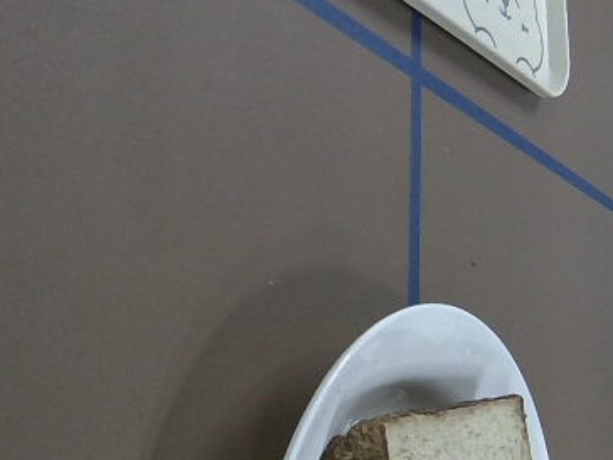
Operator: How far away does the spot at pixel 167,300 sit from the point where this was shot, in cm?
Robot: about 25.7 centimeters
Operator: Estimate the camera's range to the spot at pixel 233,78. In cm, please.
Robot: about 29.5 centimeters
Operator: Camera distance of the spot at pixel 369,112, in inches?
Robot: about 14.5 inches
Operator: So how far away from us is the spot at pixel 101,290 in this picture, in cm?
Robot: about 23.6 centimeters
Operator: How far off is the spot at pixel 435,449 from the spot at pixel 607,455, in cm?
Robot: about 33.2 centimeters
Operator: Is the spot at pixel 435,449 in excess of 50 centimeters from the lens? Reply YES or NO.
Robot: NO
